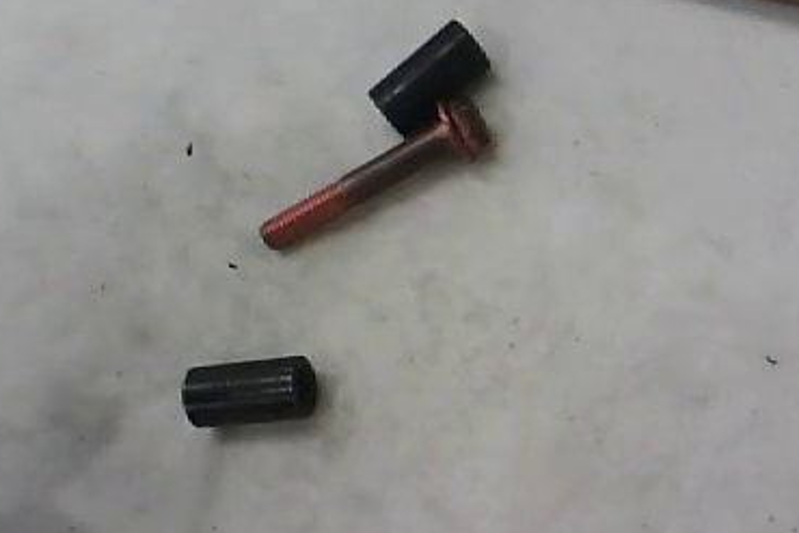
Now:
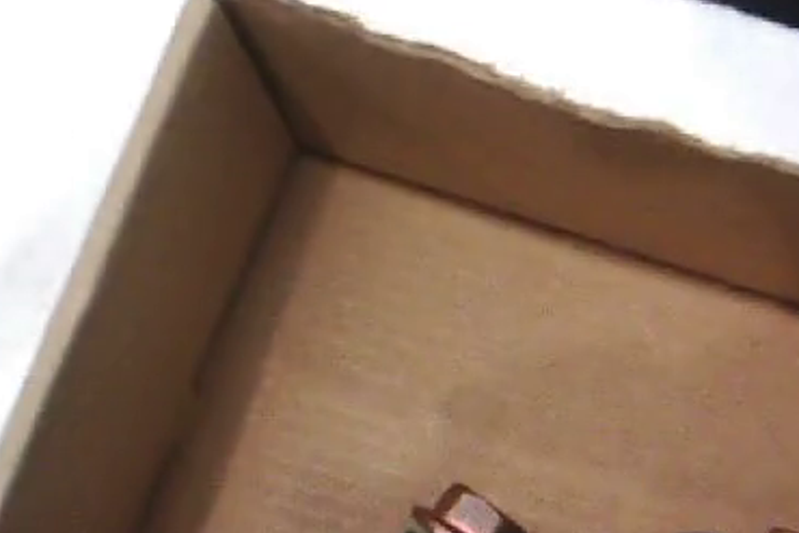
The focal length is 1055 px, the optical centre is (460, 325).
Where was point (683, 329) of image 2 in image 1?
out of view
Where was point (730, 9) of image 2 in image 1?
out of view
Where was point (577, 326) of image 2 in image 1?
out of view
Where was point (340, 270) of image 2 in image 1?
out of view
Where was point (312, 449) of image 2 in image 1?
out of view
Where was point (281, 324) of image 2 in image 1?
out of view
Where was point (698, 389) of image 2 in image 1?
out of view
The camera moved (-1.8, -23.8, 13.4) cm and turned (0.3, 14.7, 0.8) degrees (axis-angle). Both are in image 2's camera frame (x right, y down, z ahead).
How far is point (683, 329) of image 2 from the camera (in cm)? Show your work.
Match in image 1: out of view, so can't triangulate
Depth by eye ≈ 19.8 cm
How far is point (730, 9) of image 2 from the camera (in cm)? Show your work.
Match in image 1: out of view, so can't triangulate
Depth by eye ≈ 21.4 cm
